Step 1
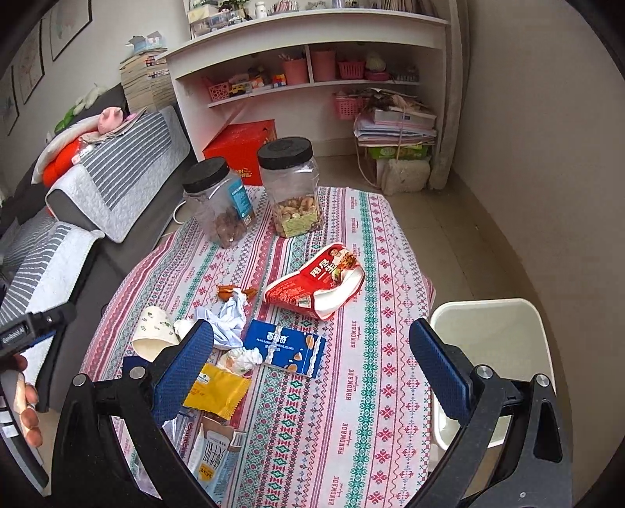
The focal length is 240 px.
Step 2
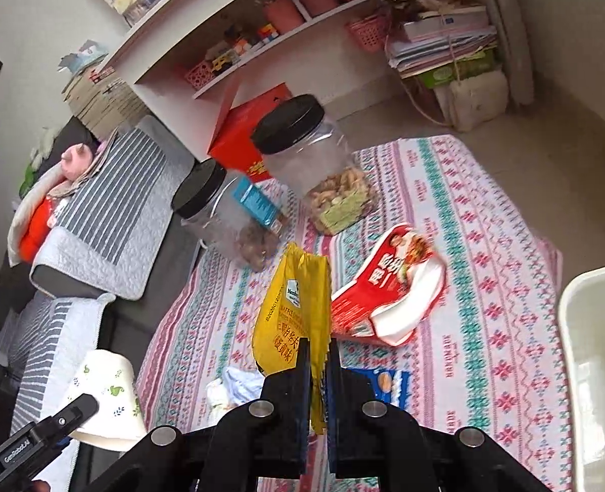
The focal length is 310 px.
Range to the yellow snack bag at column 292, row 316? 0.135 m
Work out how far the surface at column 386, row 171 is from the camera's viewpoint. 0.441 m
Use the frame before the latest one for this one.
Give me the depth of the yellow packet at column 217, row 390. 0.236 m
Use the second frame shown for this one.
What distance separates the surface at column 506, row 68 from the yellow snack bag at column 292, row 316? 0.925 m
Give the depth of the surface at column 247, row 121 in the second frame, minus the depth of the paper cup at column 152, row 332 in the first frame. 0.678 m
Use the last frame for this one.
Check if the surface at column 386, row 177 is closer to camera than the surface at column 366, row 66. Yes
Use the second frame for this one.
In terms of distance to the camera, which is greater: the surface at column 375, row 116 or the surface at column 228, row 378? The surface at column 375, row 116
